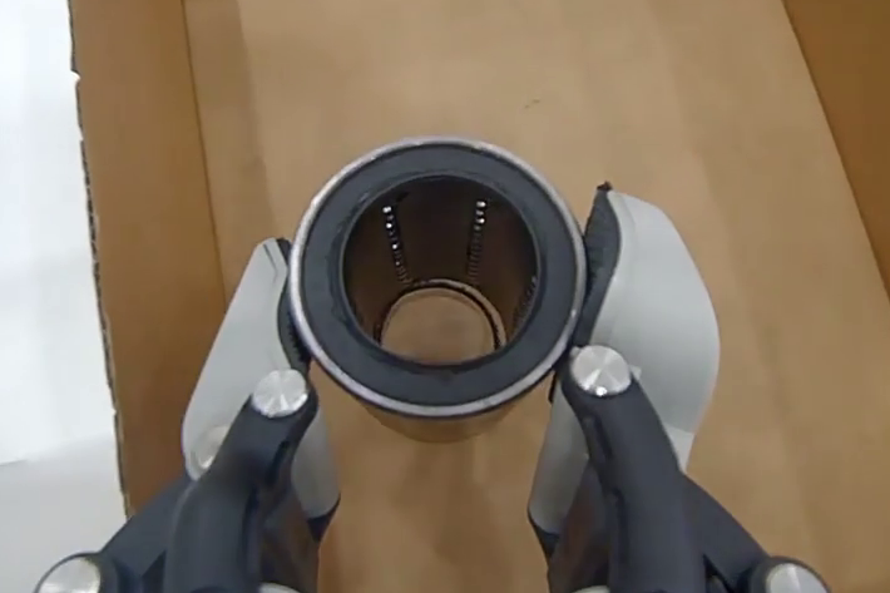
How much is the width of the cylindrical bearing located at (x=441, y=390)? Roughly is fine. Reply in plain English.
0.05m wide.

